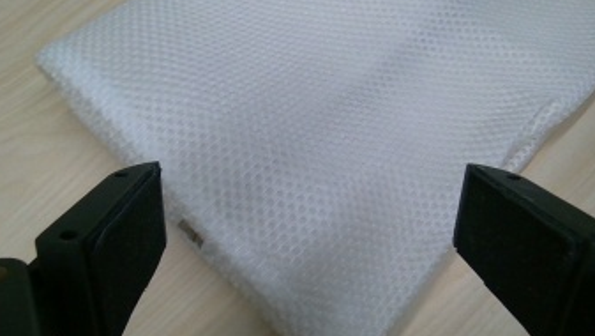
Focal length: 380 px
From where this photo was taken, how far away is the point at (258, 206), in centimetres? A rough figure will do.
Depth: 16 cm.
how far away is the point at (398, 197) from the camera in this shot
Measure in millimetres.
Estimated at 178 mm.
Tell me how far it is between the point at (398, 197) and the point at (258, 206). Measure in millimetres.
64 mm
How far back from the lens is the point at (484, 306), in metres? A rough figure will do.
The depth is 0.17 m.
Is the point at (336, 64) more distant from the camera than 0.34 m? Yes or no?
no
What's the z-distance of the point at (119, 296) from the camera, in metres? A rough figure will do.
About 0.08 m.
